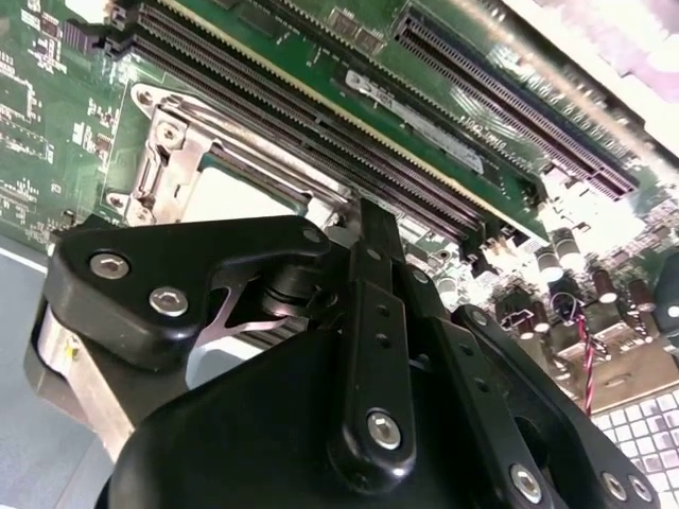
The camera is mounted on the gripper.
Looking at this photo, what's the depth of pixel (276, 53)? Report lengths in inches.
3.9in

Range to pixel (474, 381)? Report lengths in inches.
3.2in

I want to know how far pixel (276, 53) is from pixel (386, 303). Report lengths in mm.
64mm

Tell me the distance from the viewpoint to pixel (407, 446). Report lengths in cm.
6.2cm

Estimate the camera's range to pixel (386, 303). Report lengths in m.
0.095m

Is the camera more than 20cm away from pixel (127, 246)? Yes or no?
No

